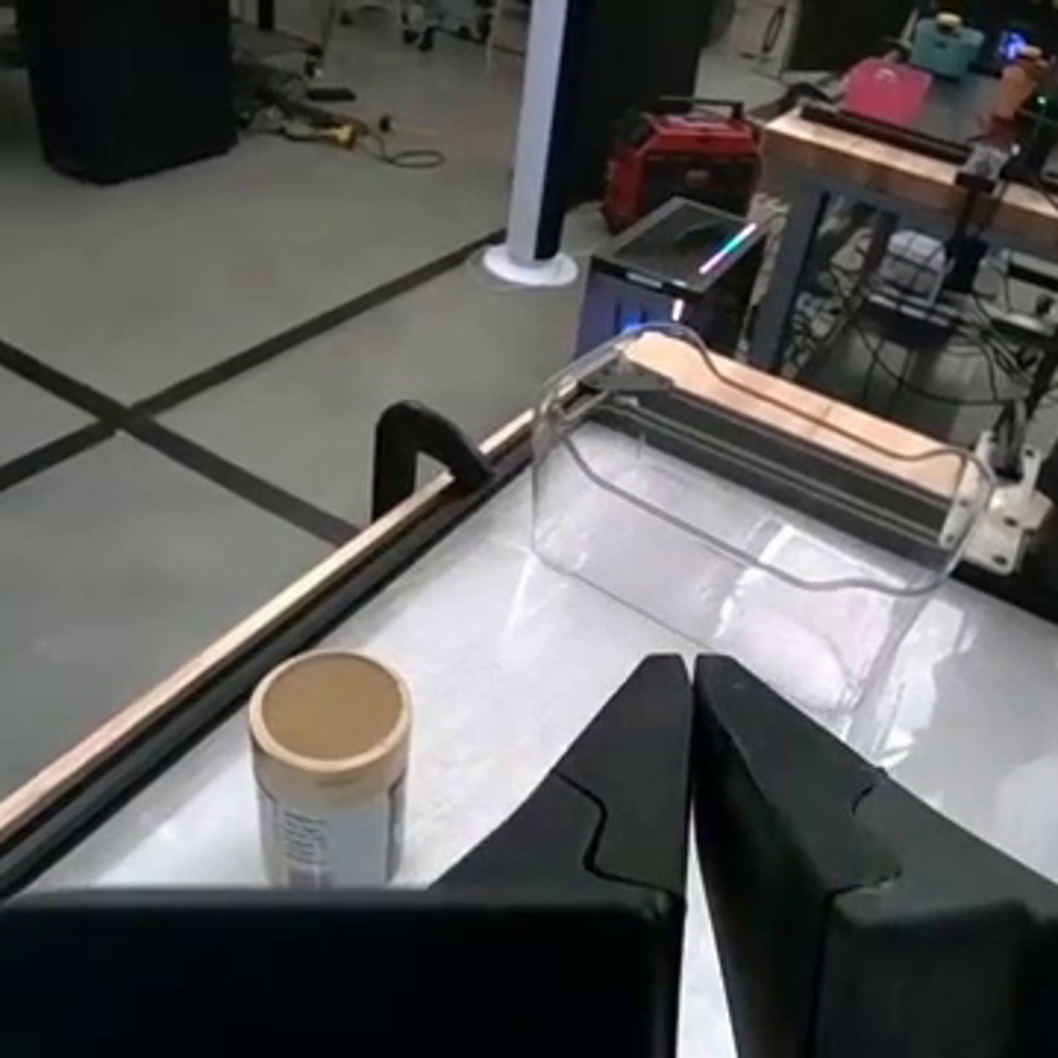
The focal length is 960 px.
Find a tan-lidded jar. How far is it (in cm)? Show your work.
Location: (330, 706)
Edges: (257, 769), (404, 769)
Size in the image = 404 − 257 = 147 px
Actual size ≈ 5.2 cm
Depth = focal length × actual size ÷ size in the image = 960 × 5.2 ÷ 147 = 34.0 cm
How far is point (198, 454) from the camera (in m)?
2.078
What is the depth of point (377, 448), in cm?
66.7
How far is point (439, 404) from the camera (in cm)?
239.6
